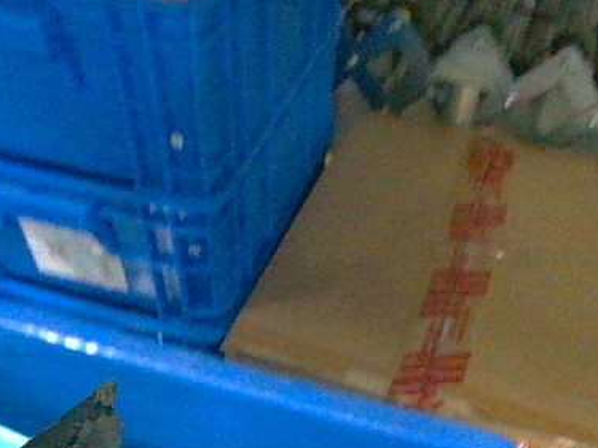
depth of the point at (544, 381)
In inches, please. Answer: 22.8 inches
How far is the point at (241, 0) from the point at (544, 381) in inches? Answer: 16.7 inches
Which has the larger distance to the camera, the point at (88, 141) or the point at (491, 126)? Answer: the point at (491, 126)
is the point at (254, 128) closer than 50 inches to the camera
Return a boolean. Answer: true
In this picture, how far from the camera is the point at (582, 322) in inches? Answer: 24.9 inches
